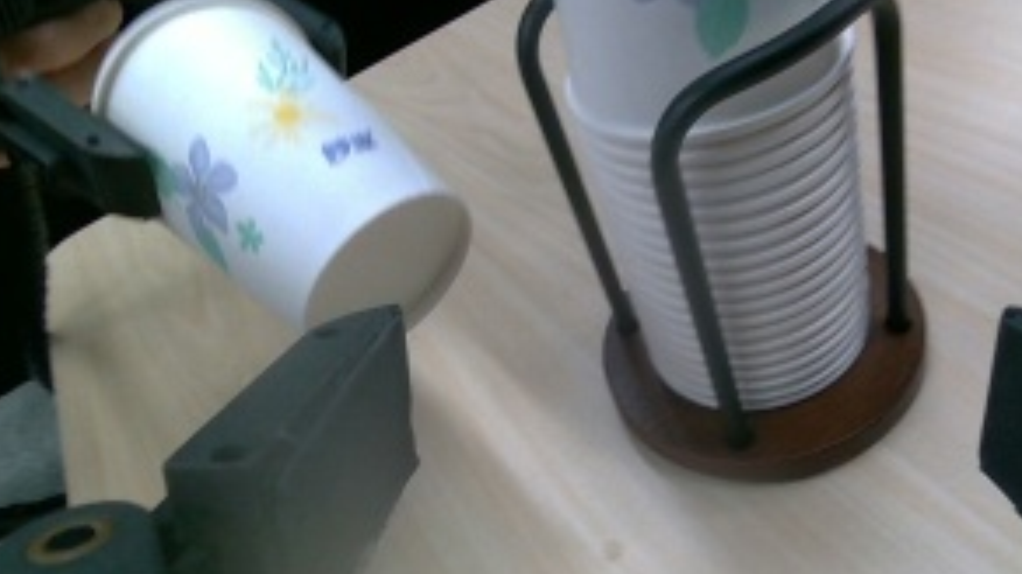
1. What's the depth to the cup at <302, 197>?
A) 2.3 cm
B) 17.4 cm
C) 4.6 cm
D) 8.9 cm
B)
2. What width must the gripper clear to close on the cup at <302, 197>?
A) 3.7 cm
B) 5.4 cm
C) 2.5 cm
B)
